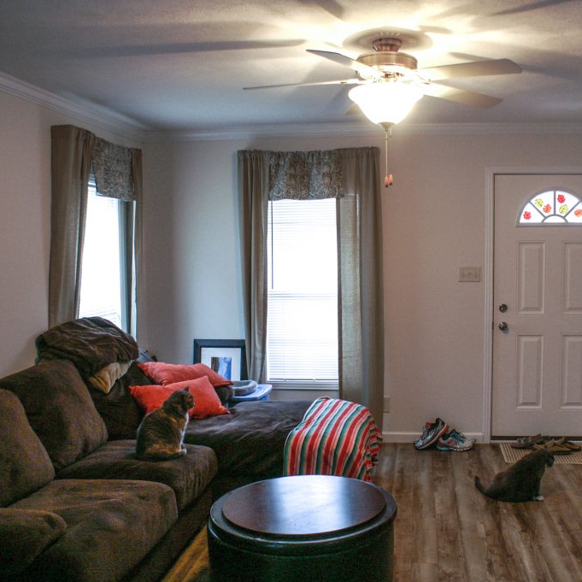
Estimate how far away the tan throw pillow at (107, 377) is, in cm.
350.4
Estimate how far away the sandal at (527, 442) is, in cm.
460.5
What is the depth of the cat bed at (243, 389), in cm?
430.9
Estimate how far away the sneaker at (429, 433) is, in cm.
460.2
